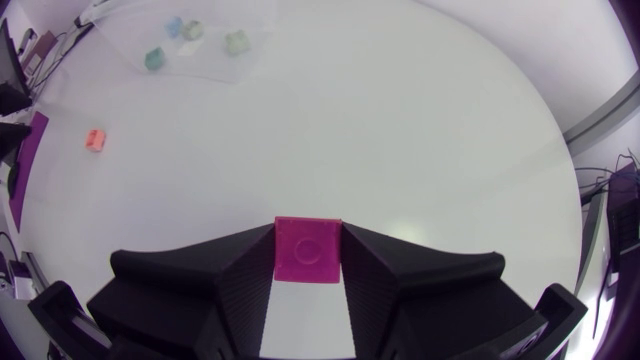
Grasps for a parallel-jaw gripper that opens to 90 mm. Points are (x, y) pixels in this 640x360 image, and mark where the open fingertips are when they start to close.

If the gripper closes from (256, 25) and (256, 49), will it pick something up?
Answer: No

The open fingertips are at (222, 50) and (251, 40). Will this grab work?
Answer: Yes

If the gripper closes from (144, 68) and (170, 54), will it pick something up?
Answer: Yes

